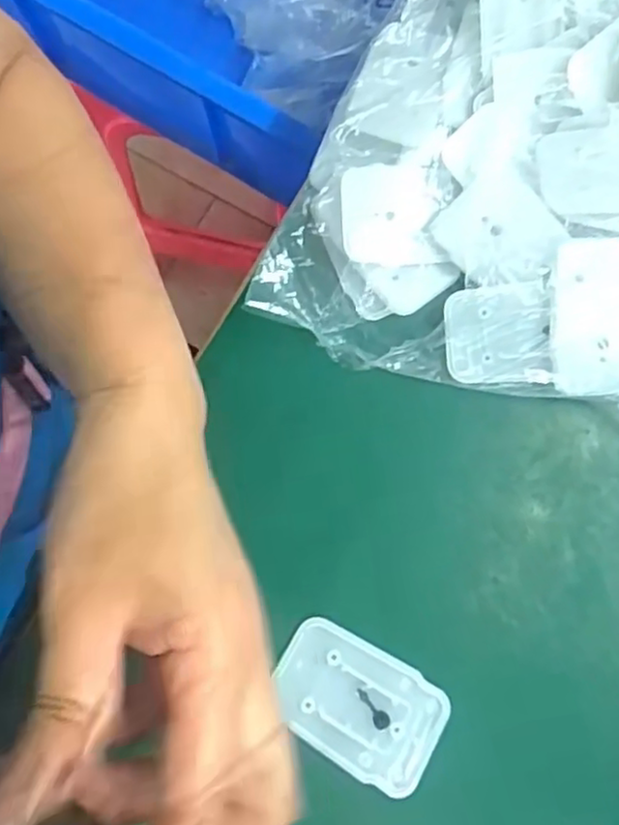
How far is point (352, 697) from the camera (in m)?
0.28
